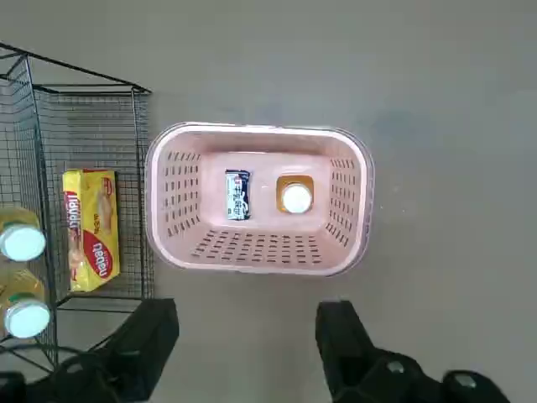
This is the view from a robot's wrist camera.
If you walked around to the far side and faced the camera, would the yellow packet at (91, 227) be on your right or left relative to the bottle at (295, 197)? Right.
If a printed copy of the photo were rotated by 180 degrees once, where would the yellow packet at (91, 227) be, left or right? Right.
